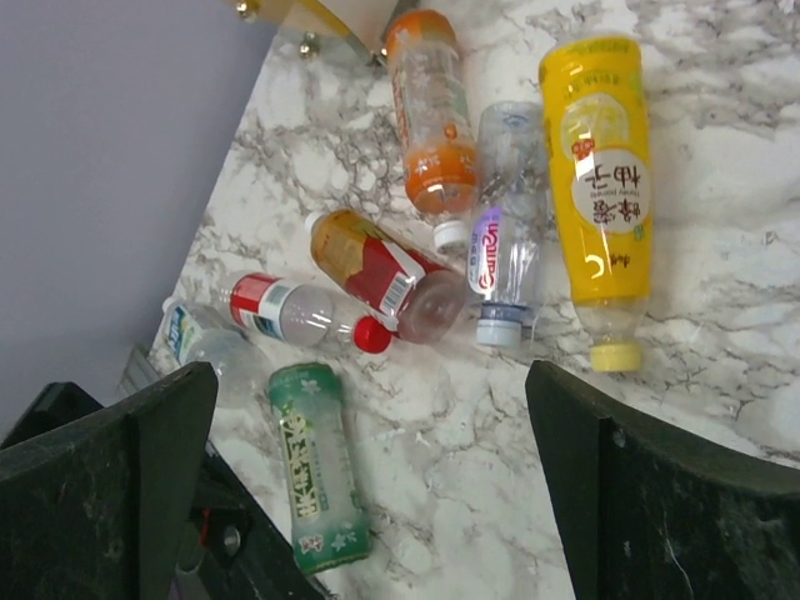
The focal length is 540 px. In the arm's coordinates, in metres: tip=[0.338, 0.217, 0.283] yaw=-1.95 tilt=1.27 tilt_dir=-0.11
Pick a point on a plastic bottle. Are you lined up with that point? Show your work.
Plastic bottle: at (305, 315)
Going straight down, the gripper lands at: (650, 424)
Error right in the image ≈ -0.278 m
Error up in the image ≈ 0.114 m
Image right, in the arm's axes = (cos(yaw), sin(yaw)) = (cos(-1.95), sin(-1.95)) = (-0.370, -0.929)
Image up, in the arm's axes = (-sin(yaw), cos(yaw)) = (0.929, -0.370)
Move = error right * image right + error up * image up = -0.278 * (-0.370, -0.929) + 0.114 * (0.929, -0.370) = (0.209, 0.216) m
Target = tip + move = (0.338, 0.217) + (0.209, 0.216) = (0.547, 0.433) m
Length of the move = sqrt(0.209^2 + 0.216^2) = 0.301 m
Lined up (within 0.02 m)? 0.301 >= 0.02, so no
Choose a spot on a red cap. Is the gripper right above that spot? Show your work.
Red cap: at (371, 338)
Going straight down, the gripper lands at: (650, 424)
Error right in the image ≈ -0.200 m
Error up in the image ≈ 0.082 m
Image right, in the arm's axes = (cos(yaw), sin(yaw)) = (cos(-1.95), sin(-1.95)) = (-0.370, -0.929)
Image up, in the arm's axes = (-sin(yaw), cos(yaw)) = (0.929, -0.370)
Move = error right * image right + error up * image up = -0.200 * (-0.370, -0.929) + 0.082 * (0.929, -0.370) = (0.150, 0.155) m
Target = tip + move = (0.338, 0.217) + (0.150, 0.155) = (0.488, 0.372) m
Length of the move = sqrt(0.150^2 + 0.155^2) = 0.216 m
Lined up (within 0.02 m)? 0.216 >= 0.02, so no
